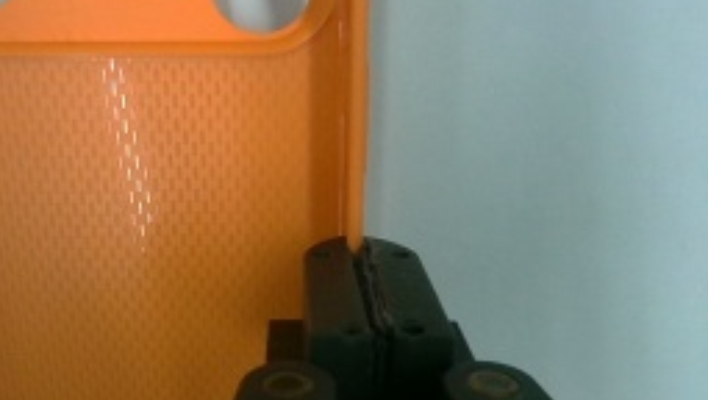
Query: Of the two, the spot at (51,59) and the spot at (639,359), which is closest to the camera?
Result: the spot at (51,59)
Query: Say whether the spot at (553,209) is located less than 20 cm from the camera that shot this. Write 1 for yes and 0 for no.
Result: 1
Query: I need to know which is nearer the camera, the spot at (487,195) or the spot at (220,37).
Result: the spot at (220,37)
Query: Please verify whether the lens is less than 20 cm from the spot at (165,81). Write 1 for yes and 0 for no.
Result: 1
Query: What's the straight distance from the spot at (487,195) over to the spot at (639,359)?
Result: 6 cm
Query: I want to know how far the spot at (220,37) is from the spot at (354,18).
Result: 2 cm
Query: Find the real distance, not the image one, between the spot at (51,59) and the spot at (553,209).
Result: 10 cm
